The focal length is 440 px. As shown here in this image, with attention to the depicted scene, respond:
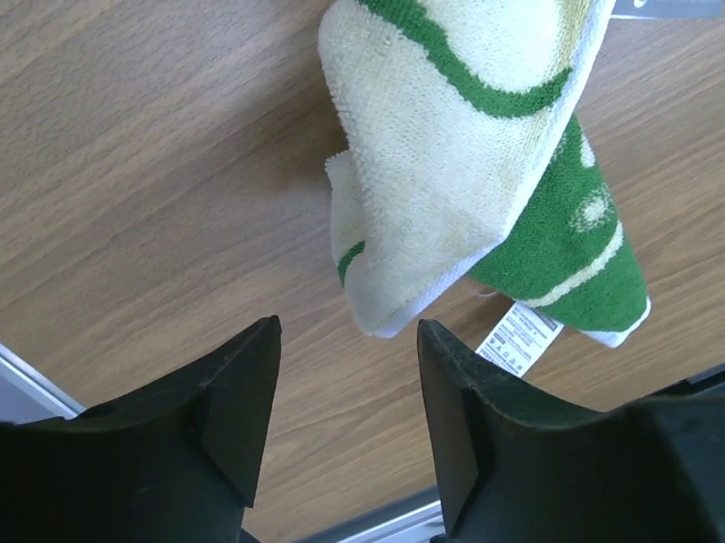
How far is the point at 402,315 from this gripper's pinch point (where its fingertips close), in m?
0.019

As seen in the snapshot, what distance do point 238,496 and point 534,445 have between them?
0.250ft

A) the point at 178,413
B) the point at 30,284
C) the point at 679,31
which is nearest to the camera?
the point at 178,413

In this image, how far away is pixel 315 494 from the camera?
0.312 meters

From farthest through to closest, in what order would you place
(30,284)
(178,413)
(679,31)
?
(30,284), (679,31), (178,413)

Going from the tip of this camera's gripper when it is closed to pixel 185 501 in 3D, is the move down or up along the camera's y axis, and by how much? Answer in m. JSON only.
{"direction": "down", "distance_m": 0.021}

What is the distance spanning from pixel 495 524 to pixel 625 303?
0.571ft

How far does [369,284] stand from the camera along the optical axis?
14.9 centimetres

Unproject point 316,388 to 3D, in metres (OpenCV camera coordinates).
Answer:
(-0.029, 0.065, 0.260)

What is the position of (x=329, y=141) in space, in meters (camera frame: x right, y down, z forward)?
(-0.016, -0.058, 0.187)

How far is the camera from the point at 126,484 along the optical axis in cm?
5.7

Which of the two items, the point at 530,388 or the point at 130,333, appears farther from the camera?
the point at 130,333

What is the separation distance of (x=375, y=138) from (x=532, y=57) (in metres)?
0.048

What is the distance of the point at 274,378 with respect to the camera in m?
0.137

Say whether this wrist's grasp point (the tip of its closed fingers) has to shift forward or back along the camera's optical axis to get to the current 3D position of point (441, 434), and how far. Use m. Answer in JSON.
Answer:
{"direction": "back", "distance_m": 0.047}

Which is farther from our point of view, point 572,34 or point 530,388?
point 572,34

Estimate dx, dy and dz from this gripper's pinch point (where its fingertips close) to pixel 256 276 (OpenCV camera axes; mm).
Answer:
(-48, -17, 68)

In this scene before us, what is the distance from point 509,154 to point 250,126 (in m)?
0.107

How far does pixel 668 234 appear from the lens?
23.1 cm

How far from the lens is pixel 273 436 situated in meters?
0.276

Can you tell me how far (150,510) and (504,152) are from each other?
0.389ft

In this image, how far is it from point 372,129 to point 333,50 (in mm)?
23

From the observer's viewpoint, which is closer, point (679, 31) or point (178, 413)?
point (178, 413)

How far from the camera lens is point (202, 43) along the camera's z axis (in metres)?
0.164

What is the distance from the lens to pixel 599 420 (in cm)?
3.9

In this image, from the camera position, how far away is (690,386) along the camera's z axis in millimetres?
297

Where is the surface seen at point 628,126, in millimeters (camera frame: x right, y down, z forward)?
(119, -69, 198)
